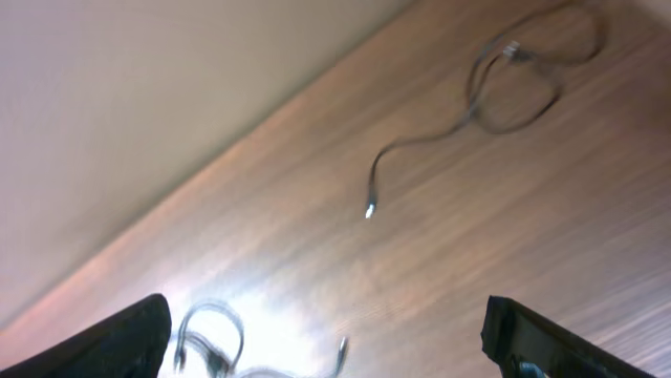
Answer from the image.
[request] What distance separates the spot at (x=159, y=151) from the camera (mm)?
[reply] 536
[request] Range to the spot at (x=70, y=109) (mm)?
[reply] 404
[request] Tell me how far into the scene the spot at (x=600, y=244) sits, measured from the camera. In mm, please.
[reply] 394
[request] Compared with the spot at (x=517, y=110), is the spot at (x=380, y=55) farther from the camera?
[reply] yes
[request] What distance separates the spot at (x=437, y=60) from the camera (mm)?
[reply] 507
